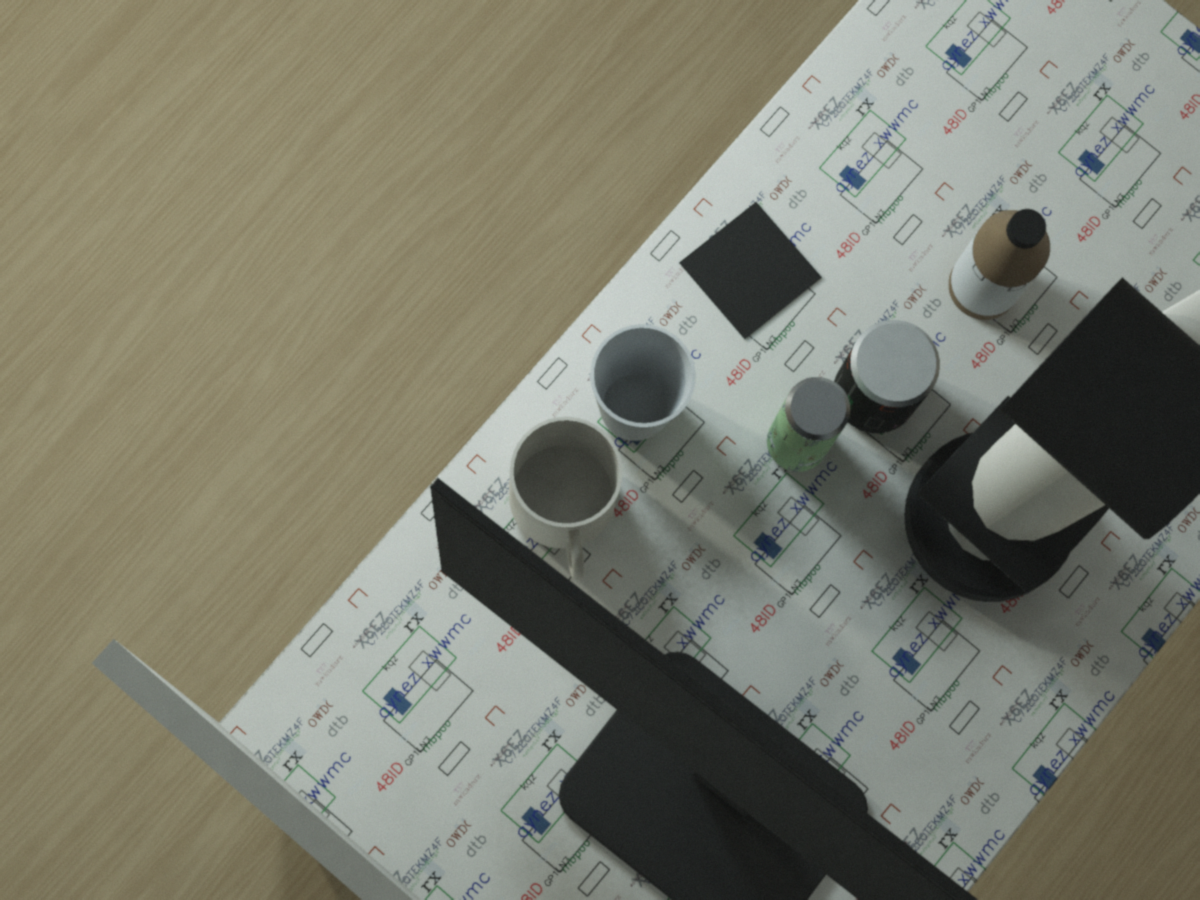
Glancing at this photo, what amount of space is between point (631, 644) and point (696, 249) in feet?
2.081

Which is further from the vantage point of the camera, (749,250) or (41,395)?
(41,395)

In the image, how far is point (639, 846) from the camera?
6.207 feet

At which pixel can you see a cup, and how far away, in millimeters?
(641, 380), 1981 millimeters

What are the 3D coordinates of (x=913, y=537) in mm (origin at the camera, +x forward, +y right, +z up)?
(1938, 265, -74)

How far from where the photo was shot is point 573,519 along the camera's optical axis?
1952 millimetres

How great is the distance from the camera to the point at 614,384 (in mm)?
1979

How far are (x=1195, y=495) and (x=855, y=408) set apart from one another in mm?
605

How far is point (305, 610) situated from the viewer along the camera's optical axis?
2.777 m

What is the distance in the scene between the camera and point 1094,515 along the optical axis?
1.805 metres

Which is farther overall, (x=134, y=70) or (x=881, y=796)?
(x=134, y=70)

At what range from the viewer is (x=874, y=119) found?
2.045 m

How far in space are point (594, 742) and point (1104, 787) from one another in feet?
3.536

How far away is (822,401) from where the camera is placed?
1850 mm

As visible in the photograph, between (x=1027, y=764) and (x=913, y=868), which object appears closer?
(x=913, y=868)

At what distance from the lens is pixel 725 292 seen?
2.002 metres

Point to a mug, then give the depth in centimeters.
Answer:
(564, 485), 195.8 centimeters

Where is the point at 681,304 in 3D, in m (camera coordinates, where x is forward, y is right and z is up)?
(2.001, 0.071, 0.127)

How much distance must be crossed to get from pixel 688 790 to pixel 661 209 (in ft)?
3.806
